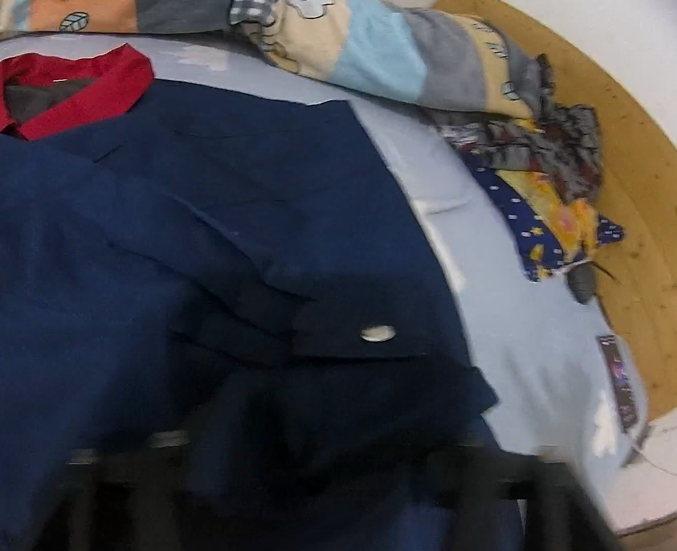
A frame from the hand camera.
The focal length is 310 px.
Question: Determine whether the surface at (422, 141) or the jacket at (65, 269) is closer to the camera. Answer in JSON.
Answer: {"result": "jacket at (65, 269)"}

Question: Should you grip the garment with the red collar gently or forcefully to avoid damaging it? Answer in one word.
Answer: Gently

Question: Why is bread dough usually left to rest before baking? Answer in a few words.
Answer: So the yeast can make it rise

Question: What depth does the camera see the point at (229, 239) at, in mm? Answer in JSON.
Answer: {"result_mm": 136}

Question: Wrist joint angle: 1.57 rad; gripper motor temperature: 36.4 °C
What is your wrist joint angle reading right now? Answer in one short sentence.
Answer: My wrist joint angle is 1.57 rad.

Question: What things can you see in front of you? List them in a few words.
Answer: Dark blue garment, patterned fabrics, pale sheet, wooden edge

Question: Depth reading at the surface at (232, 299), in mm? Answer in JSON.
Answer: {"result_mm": 124}

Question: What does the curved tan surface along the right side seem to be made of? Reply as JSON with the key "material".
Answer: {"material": "wood"}

